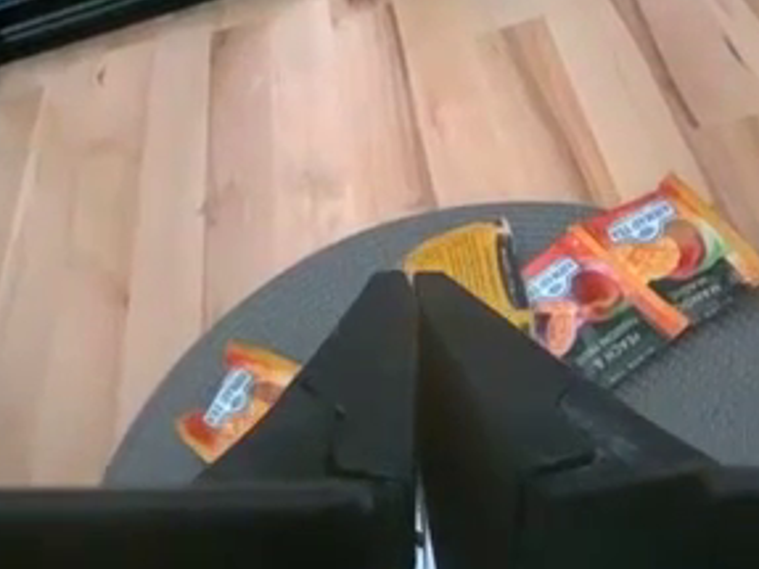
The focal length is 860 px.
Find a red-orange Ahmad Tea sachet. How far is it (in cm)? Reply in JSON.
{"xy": [260, 374], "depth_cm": 42.1}
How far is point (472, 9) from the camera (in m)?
0.575
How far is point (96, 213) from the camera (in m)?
0.549
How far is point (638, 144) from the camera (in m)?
0.460
